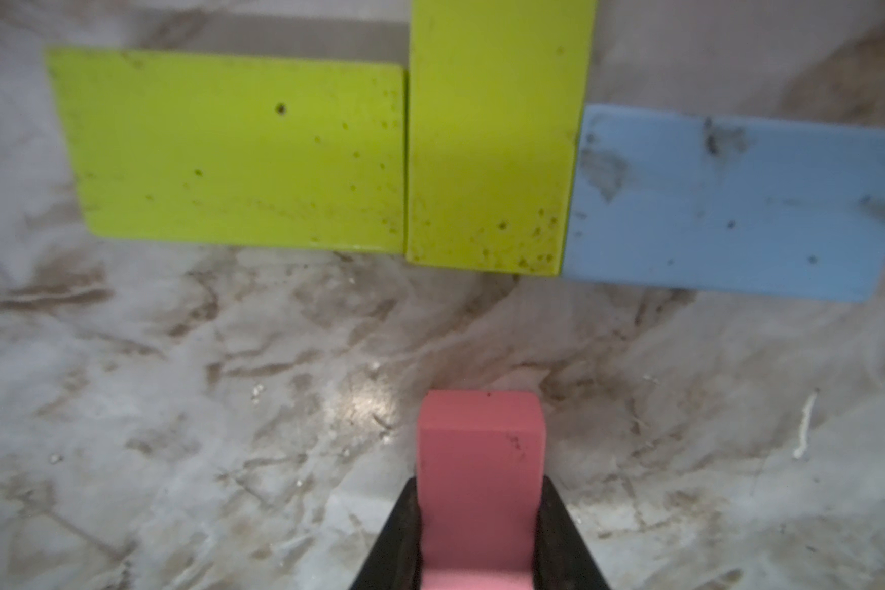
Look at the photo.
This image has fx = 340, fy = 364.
Operator: Estimate how far the light blue brick located at (x=737, y=205) sits to the left or right of the gripper tips. Report lengths in inches. A rough figure will do.
Robot: right: 2
Operator: To point the jaws dead-on at the pink brick located at (x=480, y=463), how much should they move horizontally and vertically in the gripper's frame? Report lengths in inches. A rough figure will do.
Robot: left: 0 and up: 1
